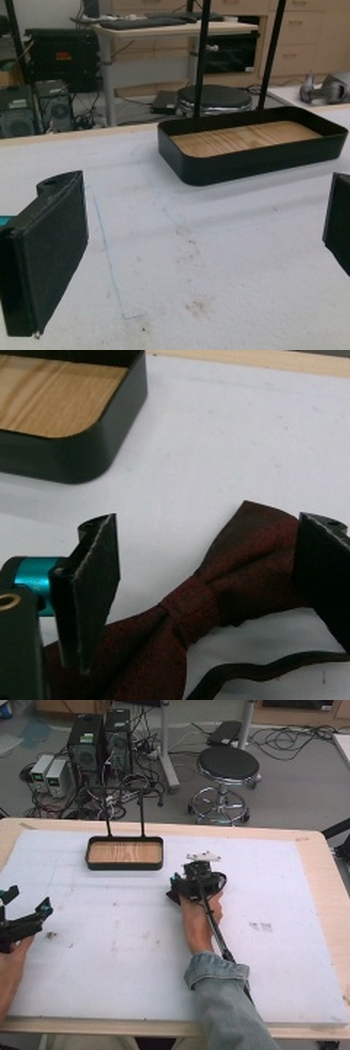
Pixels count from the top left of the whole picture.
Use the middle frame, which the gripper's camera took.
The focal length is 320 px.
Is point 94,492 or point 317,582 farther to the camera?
point 94,492

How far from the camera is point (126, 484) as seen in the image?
0.161 meters

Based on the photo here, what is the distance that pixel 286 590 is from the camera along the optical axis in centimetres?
10.2

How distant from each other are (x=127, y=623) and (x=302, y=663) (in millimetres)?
64

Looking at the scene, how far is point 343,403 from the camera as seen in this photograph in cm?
19.6

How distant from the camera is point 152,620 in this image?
94 millimetres

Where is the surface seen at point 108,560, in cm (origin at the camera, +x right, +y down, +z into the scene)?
(-1.8, 1.0, 8.6)

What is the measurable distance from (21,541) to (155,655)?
0.089 m

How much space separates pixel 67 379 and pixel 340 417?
0.554 ft

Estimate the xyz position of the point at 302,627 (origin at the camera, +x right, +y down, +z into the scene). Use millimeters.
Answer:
(47, 38, 117)

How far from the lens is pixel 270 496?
154 mm

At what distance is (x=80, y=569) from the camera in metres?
0.067

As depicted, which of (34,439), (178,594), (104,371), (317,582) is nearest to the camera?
(317,582)

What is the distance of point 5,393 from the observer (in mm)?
195

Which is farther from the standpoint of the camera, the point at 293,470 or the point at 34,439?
the point at 293,470

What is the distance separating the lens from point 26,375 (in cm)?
20.4

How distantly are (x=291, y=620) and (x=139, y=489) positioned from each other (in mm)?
91
